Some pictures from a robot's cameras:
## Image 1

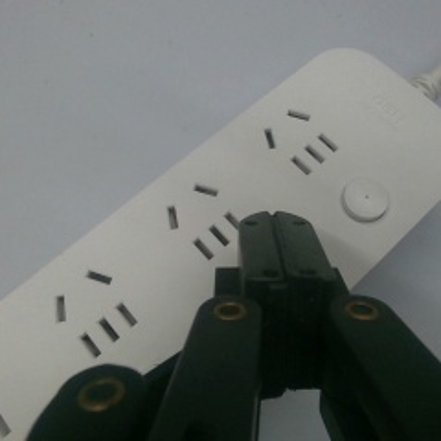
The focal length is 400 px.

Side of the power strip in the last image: right.
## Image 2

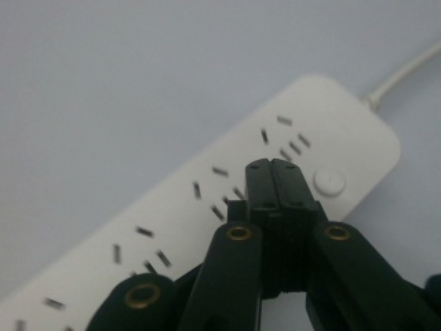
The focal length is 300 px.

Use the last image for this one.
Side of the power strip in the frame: right.
